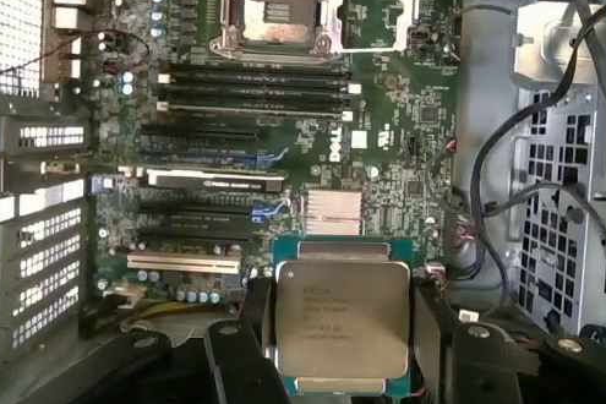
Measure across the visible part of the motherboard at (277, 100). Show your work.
True span ≈ 29.7 cm
Opposite edges: (75, 91), (454, 108)
Span in the image = √((454 - 75)² + (108 - 91)²) = 379 px
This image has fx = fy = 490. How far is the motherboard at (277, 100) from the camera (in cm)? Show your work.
Depth = focal length · true span / span in the image = 490 · 29.7 / 379 = 38.4 cm
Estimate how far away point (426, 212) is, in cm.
38.5
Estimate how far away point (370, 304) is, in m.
0.154
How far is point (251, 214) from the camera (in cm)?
37.9
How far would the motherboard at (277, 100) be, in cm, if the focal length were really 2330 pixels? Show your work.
Depth = focal length · true span / span in the image = 2330 · 29.7 / 379 = 182.6 cm
